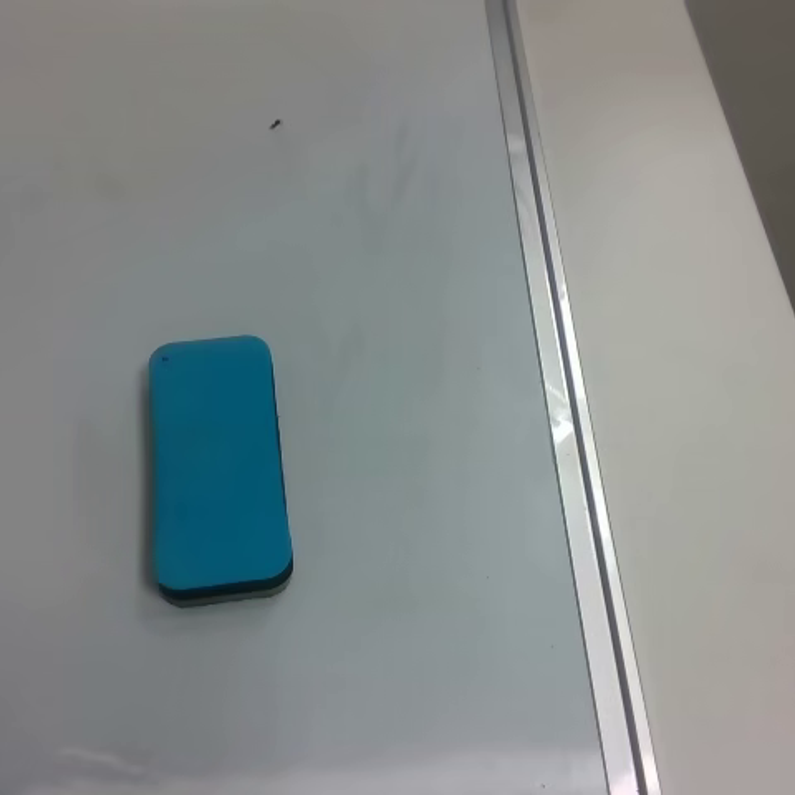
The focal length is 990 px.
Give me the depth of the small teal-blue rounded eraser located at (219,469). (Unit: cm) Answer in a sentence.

In camera coordinates, the small teal-blue rounded eraser located at (219,469) has a depth of 37.9 cm.

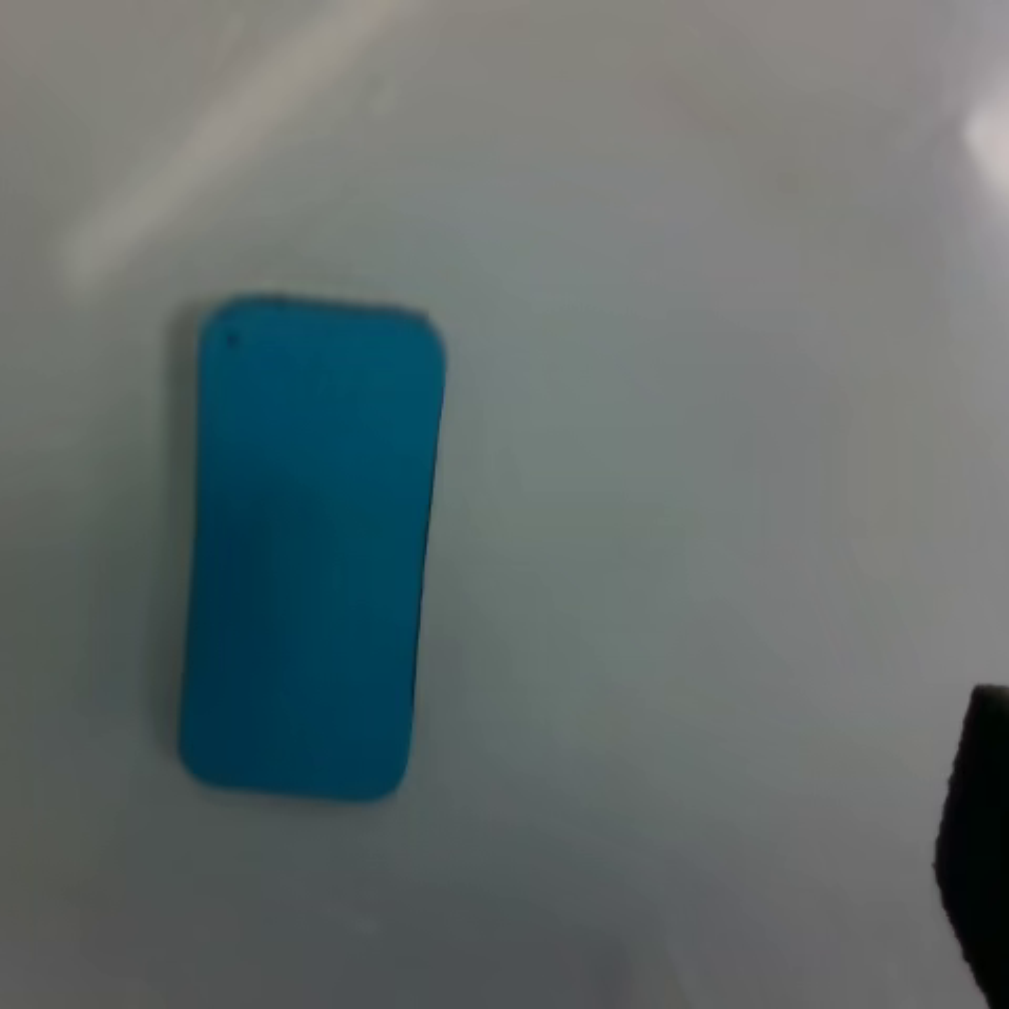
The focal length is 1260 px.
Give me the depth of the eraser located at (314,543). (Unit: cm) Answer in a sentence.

In camera coordinates, the eraser located at (314,543) has a depth of 25.2 cm.

